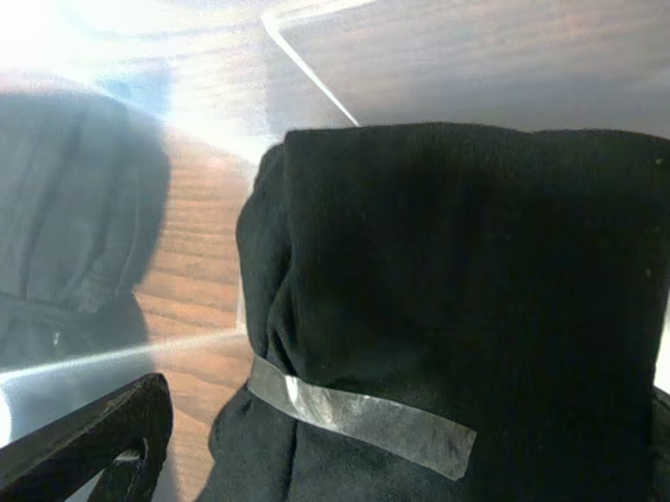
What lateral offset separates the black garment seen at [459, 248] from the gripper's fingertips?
Close to 0.6 in to the right.
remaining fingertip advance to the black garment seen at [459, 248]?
Approx. 0.9 in.
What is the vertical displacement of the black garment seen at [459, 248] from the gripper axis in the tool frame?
1.1 in up.
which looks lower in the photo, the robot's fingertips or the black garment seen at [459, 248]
The robot's fingertips are lower in the photo.
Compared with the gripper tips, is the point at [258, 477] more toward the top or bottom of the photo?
The point at [258, 477] is closer to the bottom edge than the gripper tips.
